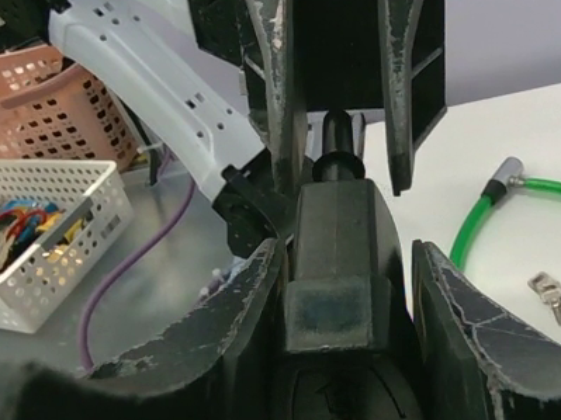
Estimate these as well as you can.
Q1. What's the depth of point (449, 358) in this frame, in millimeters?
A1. 92 mm

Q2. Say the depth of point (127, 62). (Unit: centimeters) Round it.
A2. 50 cm

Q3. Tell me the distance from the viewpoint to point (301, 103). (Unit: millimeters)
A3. 200 mm

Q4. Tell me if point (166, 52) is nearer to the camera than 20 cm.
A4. no

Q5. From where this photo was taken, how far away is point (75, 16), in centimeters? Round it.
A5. 49 cm

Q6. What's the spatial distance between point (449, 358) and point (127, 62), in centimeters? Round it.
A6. 46 cm

